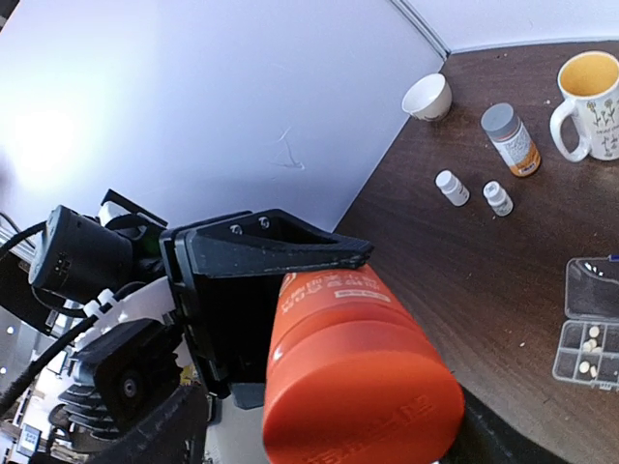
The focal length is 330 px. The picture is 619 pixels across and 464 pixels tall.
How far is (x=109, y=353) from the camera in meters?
0.094

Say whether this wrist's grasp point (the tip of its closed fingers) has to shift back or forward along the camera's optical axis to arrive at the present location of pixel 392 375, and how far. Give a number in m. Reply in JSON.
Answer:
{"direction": "back", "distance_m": 0.026}

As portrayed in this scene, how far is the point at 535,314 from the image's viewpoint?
320 millimetres

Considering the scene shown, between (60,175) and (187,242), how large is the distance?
0.650 meters

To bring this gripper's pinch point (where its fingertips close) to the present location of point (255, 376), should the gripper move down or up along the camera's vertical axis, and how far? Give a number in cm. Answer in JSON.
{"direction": "down", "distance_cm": 2.1}

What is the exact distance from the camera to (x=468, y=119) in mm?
579

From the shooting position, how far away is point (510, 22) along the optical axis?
53.0cm

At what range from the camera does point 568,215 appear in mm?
337

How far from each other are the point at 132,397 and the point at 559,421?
374mm

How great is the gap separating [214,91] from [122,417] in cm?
66.9

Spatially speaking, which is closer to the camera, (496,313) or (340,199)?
(496,313)

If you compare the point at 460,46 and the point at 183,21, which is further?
the point at 460,46

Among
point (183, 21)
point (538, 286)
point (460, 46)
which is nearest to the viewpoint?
point (538, 286)

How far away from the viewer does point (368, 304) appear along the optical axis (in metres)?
0.093

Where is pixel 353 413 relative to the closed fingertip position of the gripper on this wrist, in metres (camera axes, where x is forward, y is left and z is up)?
(-0.026, -0.007, 0.013)

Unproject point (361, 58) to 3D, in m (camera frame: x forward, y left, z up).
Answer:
(0.729, -0.116, 0.422)

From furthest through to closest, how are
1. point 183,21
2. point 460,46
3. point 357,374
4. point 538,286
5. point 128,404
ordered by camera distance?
1. point 460,46
2. point 183,21
3. point 538,286
4. point 128,404
5. point 357,374

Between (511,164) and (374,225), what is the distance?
0.306 metres

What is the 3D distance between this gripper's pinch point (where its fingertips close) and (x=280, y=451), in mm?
27

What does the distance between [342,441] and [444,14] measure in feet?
2.916

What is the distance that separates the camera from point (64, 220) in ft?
0.515

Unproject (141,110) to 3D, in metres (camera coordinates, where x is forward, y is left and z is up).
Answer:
(0.589, 0.360, 0.248)

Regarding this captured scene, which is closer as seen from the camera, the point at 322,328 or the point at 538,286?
the point at 322,328

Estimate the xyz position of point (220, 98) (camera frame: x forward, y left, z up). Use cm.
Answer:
(64.3, 20.1, 28.0)

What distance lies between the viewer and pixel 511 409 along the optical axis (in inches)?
11.19

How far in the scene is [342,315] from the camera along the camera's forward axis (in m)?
0.087

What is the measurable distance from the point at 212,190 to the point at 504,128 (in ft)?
1.894
